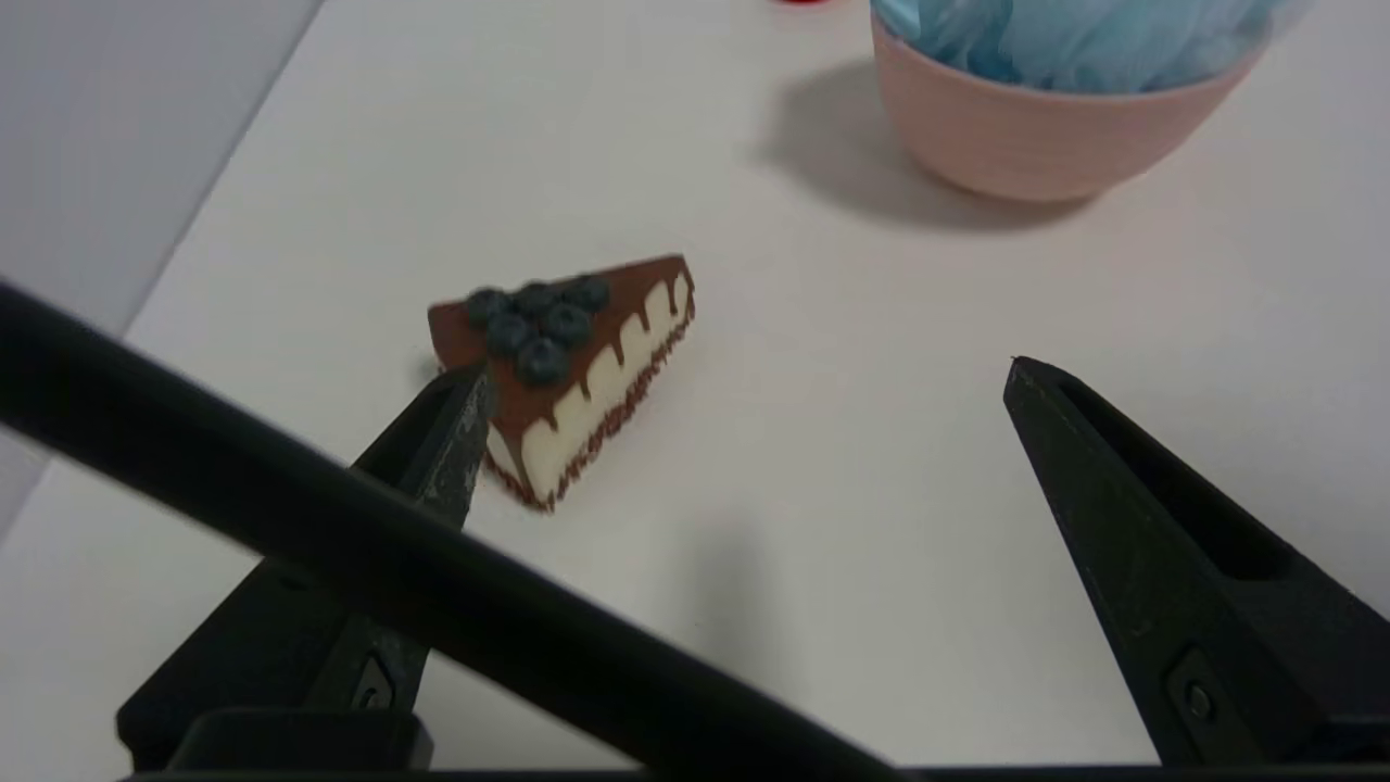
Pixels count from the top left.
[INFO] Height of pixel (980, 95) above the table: 7 cm
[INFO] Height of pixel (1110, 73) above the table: 7 cm
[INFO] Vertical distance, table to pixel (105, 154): 5 cm
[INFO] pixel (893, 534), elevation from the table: 0 cm
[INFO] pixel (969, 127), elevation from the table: 5 cm
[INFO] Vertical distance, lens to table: 21 cm
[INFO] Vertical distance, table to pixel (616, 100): 0 cm
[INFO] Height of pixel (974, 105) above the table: 6 cm
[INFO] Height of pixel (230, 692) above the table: 15 cm
